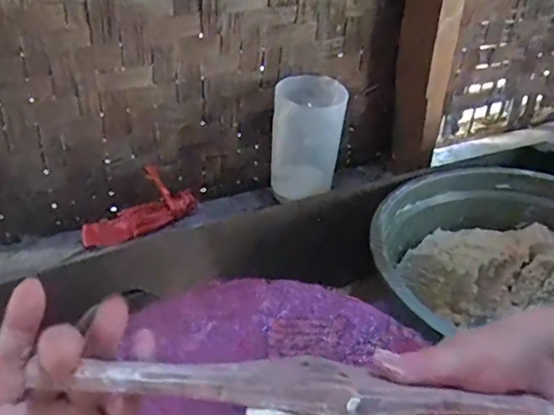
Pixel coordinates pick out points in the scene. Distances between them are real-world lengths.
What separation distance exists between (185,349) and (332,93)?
1.626ft

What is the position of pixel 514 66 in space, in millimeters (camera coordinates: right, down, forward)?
(463, -276, 1057)

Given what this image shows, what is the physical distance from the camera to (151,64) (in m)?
0.740

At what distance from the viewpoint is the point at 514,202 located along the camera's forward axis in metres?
0.837

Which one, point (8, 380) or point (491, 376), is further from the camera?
point (491, 376)

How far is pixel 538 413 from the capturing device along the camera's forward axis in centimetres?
29.5

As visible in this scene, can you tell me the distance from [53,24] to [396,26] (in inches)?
19.72

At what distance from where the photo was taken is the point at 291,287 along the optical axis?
55.1cm

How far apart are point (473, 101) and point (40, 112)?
77.4cm

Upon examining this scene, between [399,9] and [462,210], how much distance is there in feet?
1.067

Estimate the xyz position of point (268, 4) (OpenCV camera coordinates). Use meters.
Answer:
(-0.012, -0.283, 0.760)

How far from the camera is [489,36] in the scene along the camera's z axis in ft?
3.228

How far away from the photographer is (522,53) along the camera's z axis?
104.0 cm

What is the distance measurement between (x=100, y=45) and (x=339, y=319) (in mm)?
456

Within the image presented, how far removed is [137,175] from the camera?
2.731ft

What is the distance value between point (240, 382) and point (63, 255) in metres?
0.603

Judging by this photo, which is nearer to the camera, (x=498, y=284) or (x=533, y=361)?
(x=533, y=361)

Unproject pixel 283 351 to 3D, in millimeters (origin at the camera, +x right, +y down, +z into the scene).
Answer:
(6, 129, 492)

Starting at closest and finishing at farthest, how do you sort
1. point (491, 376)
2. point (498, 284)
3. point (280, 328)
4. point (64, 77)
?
point (491, 376) < point (280, 328) < point (64, 77) < point (498, 284)

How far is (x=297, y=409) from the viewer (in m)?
0.247

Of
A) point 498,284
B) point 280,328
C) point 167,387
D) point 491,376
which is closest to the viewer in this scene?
point 167,387

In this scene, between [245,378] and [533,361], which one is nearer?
[245,378]

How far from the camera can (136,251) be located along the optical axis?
747 mm
